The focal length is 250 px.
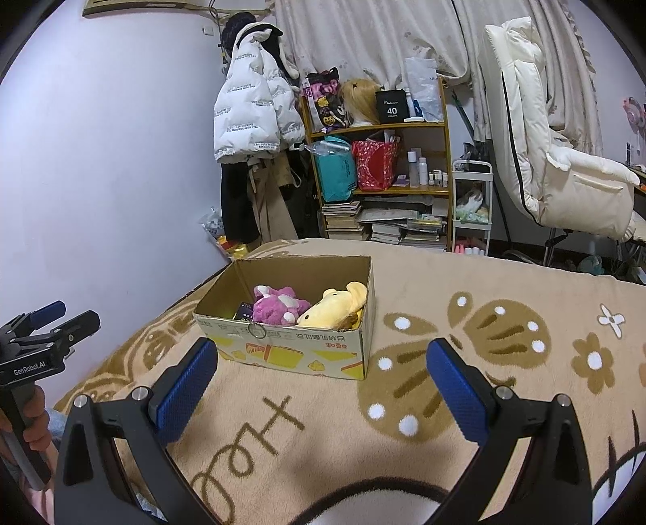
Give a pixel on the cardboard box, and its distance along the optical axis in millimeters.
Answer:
(291, 351), 309 millimeters

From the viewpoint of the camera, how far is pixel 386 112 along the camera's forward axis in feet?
3.166

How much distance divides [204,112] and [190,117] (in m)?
0.100

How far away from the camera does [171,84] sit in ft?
3.082

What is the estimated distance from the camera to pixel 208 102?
3.856 feet

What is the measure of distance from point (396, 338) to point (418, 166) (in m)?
1.020

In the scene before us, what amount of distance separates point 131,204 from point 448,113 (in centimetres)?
171.3

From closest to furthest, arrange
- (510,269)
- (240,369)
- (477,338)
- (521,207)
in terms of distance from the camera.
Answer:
(477,338), (240,369), (510,269), (521,207)

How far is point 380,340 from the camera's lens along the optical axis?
37.2 cm

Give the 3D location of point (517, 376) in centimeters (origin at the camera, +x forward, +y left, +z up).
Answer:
(24.2, -27.2, -15.1)

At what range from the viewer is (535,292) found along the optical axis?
368 mm

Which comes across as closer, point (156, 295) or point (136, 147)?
point (136, 147)

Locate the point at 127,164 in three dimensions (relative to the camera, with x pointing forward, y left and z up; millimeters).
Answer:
(886, 978, 518)

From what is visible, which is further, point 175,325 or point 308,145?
point 308,145

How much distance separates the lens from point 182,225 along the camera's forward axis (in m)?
1.226

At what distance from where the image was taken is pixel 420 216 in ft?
3.888

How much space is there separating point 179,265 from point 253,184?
2.037 feet

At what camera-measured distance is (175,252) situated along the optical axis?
1.214 metres
